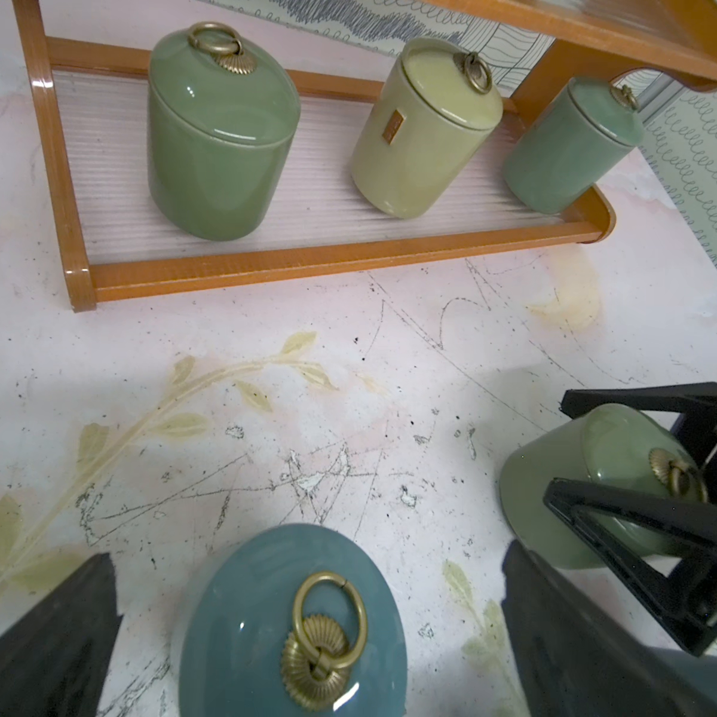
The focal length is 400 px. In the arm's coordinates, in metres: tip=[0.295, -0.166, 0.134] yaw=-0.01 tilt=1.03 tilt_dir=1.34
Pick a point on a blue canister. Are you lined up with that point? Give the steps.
Blue canister: pixel (287, 633)
Going straight down, the gripper lands at: (274, 581)
Error right in the image ≈ 0.004 m
Error up in the image ≈ -0.013 m
Image right, in the arm's axes = (cos(yaw), sin(yaw)) = (cos(-0.01), sin(-0.01)) = (1.000, -0.010)
Image up, in the arm's axes = (-sin(yaw), cos(yaw)) = (0.010, 1.000)
Move = error right × image right + error up × image up = 0.004 × (1.000, -0.010) + (-0.013) × (0.010, 1.000) = (0.004, -0.013) m
Target = tip + move = (0.295, -0.166) + (0.004, -0.013) = (0.299, -0.179) m
Length of the move = √(0.004² + (-0.013)²) = 0.014 m
Lined up (within 0.02 m)? 0.014 < 0.02, so yes
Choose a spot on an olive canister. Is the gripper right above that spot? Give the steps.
Olive canister: pixel (223, 93)
Going straight down, the gripper lands at: (274, 581)
Error right in the image ≈ -0.038 m
Error up in the image ≈ 0.185 m
Image right, in the arm's axes = (cos(yaw), sin(yaw)) = (cos(-0.01), sin(-0.01)) = (1.000, -0.010)
Image up, in the arm's axes = (-sin(yaw), cos(yaw)) = (0.010, 1.000)
Move = error right × image right + error up × image up = -0.038 × (1.000, -0.010) + 0.185 × (0.010, 1.000) = (-0.036, 0.185) m
Target = tip + move = (0.295, -0.166) + (-0.036, 0.185) = (0.259, 0.019) m
Length of the move = √((-0.036)² + 0.185²) = 0.188 m
Lined up (within 0.02 m)? 0.188 ≥ 0.02, so no
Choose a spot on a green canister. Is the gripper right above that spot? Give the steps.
Green canister: pixel (590, 128)
Going straight down, the gripper lands at: (274, 581)
Error right in the image ≈ 0.251 m
Error up in the image ≈ 0.309 m
Image right, in the arm's axes = (cos(yaw), sin(yaw)) = (cos(-0.01), sin(-0.01)) = (1.000, -0.010)
Image up, in the arm's axes = (-sin(yaw), cos(yaw)) = (0.010, 1.000)
Move = error right × image right + error up × image up = 0.251 × (1.000, -0.010) + 0.309 × (0.010, 1.000) = (0.254, 0.306) m
Target = tip + move = (0.295, -0.166) + (0.254, 0.306) = (0.549, 0.140) m
Length of the move = √(0.254² + 0.306²) = 0.398 m
Lined up (within 0.02 m)? 0.398 ≥ 0.02, so no
